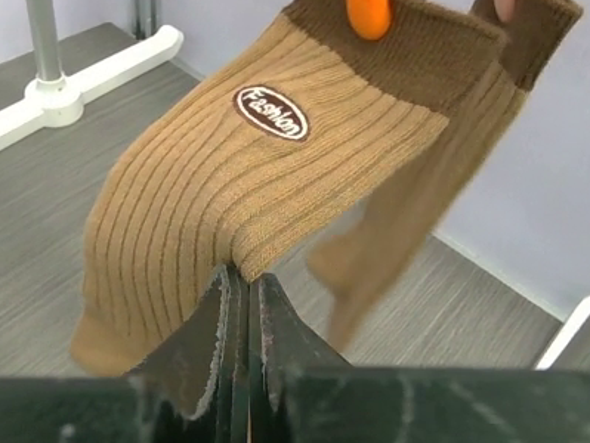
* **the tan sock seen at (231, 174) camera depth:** 14.5 cm
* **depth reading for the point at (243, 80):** 16.4 cm
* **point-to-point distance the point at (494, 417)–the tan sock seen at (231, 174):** 11.7 cm
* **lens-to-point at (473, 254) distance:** 56.7 cm
